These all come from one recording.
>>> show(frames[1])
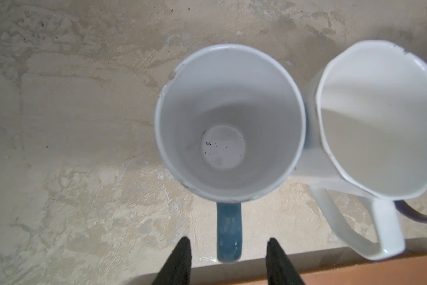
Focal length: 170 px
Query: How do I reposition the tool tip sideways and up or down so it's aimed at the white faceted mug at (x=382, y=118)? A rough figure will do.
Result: right: 11 centimetres; up: 5 centimetres
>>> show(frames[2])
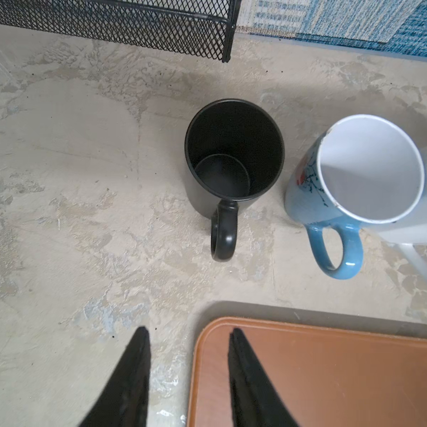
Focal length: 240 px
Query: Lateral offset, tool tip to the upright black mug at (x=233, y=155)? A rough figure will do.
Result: right: 5 centimetres
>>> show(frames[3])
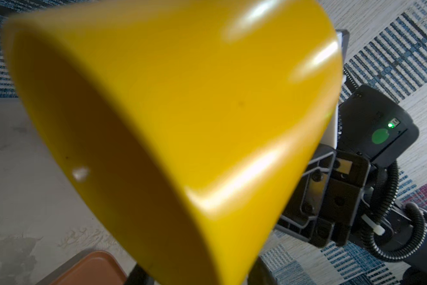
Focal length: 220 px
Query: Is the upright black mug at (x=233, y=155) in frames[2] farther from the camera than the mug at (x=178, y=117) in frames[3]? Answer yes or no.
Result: yes
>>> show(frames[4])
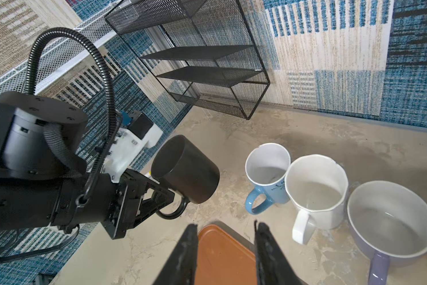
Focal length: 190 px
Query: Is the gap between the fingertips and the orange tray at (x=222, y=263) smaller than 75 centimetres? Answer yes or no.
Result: yes
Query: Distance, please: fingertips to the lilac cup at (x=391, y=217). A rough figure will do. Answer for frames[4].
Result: 34 centimetres
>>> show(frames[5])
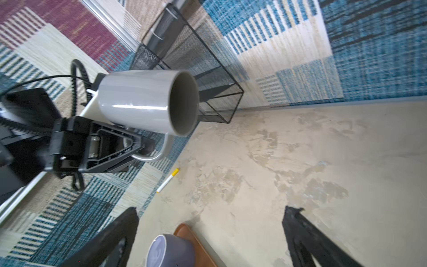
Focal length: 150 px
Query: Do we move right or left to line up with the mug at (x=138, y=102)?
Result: left
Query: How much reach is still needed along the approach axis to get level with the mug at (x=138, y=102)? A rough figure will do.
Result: 11 centimetres
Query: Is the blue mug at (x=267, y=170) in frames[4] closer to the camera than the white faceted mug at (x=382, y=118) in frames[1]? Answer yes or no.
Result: no
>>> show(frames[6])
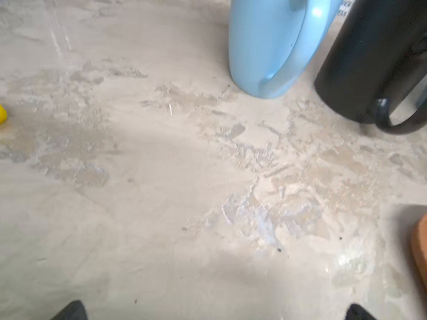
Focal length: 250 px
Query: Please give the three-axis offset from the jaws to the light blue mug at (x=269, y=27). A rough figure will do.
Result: right: 4 centimetres; up: 10 centimetres; forward: 14 centimetres
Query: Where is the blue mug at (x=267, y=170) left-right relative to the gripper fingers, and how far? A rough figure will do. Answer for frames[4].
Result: right: 9 centimetres
